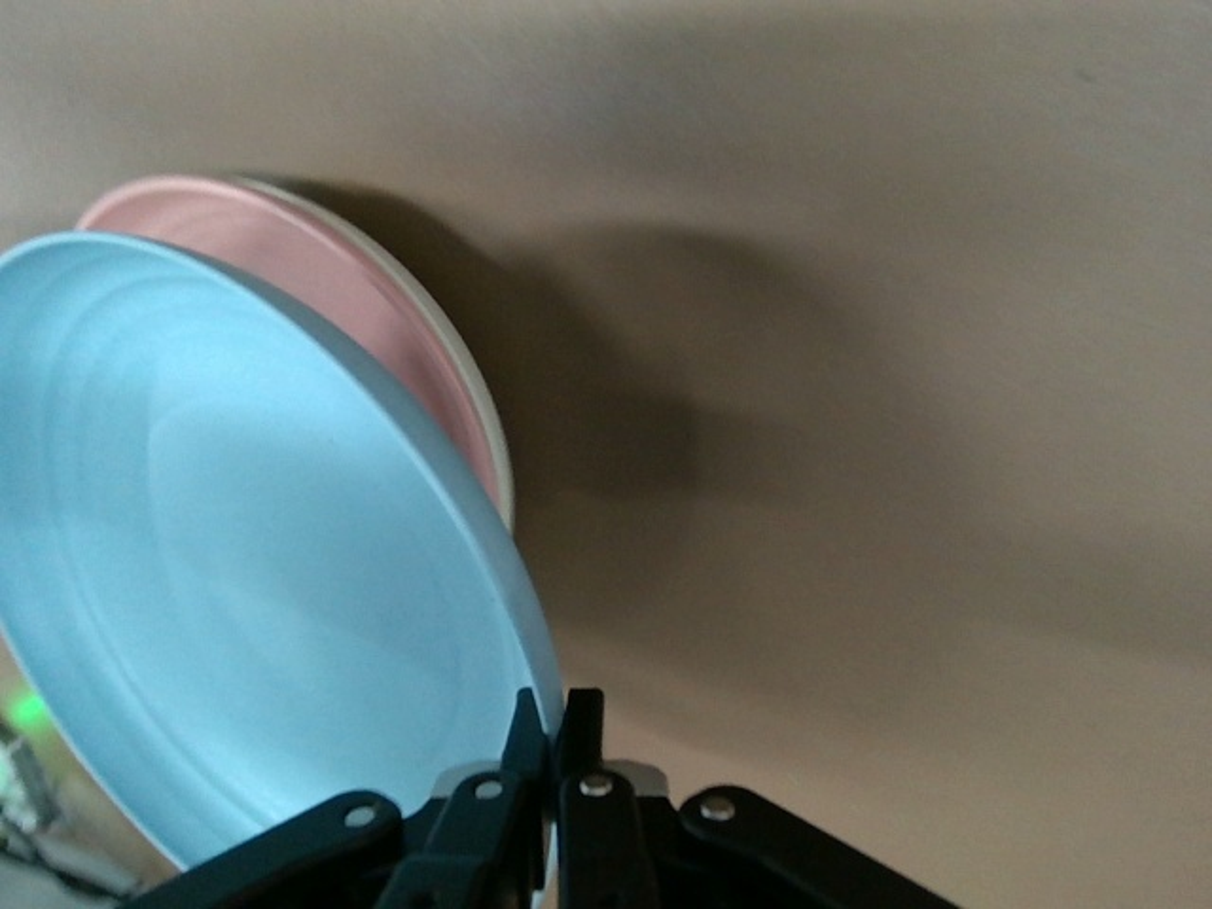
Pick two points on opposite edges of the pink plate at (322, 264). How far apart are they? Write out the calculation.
Physical size ≈ 14.9 cm
Edges: (144, 178), (501, 425)
Apparent size = √((501 − 144)² + (425 − 178)²) = 434 px
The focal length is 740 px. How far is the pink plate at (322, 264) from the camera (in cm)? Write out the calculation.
Distance = focal length × physical size ÷ apparent size = 740 × 14.9 ÷ 434 = 25.4 cm
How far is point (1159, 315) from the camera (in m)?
0.17
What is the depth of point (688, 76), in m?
0.19
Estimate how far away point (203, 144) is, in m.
0.28
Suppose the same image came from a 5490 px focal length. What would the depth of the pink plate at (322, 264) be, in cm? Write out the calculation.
Distance = focal length × physical size ÷ apparent size = 5490 × 14.9 ÷ 434 = 188.5 cm
